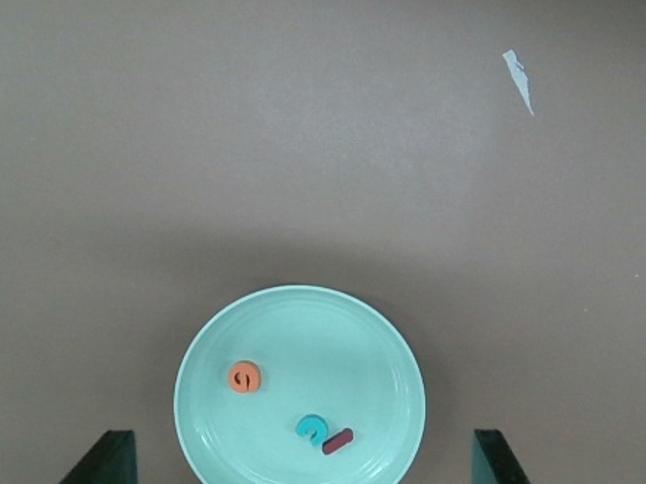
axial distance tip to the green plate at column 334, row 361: 0.294 m.
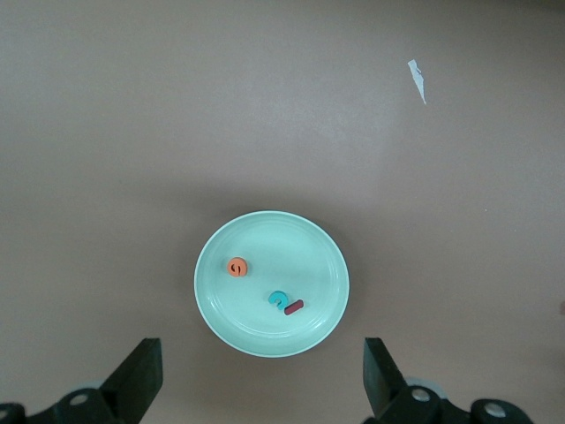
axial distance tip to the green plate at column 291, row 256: 0.284 m.
